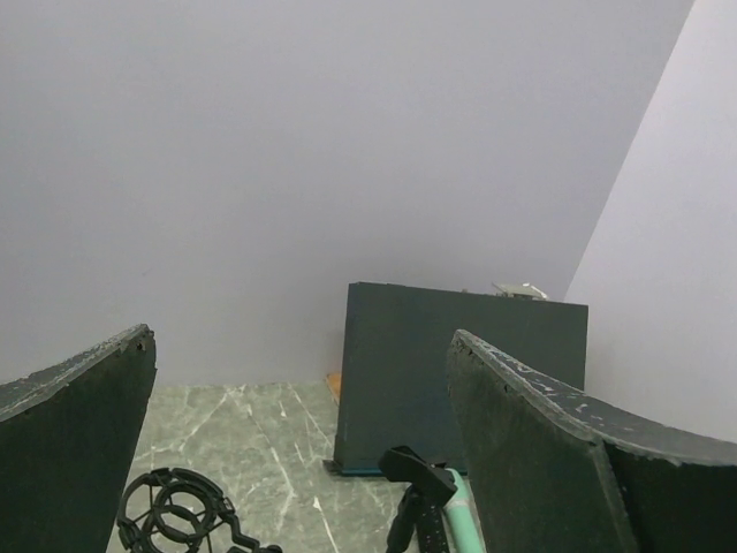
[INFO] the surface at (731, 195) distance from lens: 86.7 centimeters.
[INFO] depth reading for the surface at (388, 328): 78.4 centimeters.
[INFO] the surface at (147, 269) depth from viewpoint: 76.5 centimeters.
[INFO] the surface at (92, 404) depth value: 10.1 centimeters.
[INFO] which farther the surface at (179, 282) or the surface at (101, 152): The surface at (179, 282).
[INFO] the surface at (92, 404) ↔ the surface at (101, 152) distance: 68.7 centimeters.
